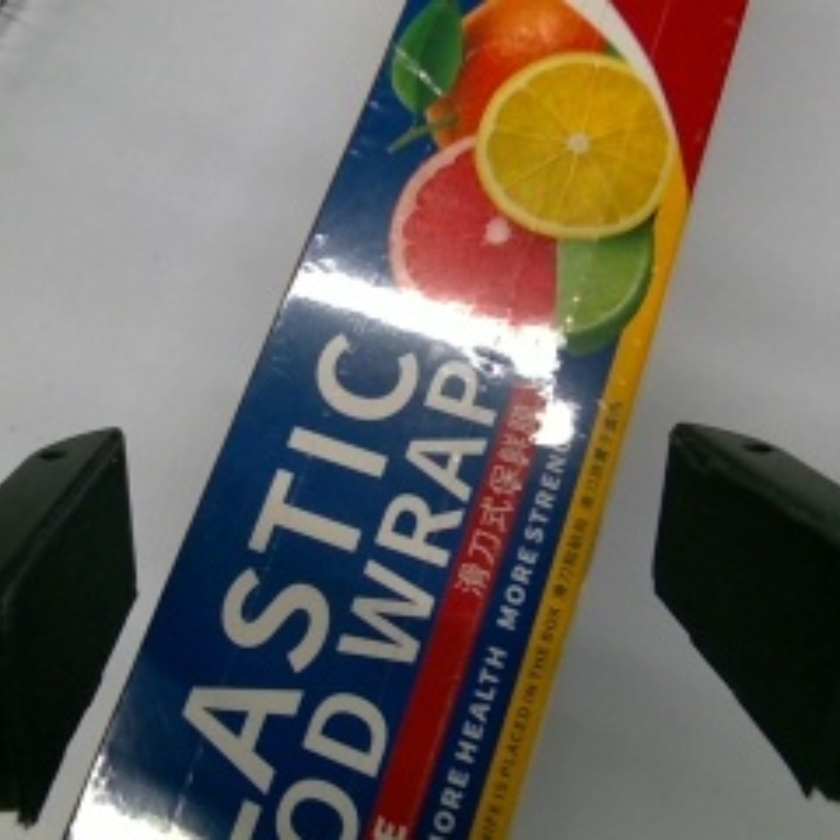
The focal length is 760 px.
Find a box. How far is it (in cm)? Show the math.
Pixel: (330, 712)
Edges: (254, 371), (609, 477)
Apparent size = √((609 - 254)² + (477 - 371)²) = 370 px
Actual size ≈ 5.0 cm
Depth = focal length × actual size / apparent size = 760 × 5.0 / 370 = 10.3 cm
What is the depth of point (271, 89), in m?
0.181
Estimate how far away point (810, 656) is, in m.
0.070
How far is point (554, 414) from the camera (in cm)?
10.2
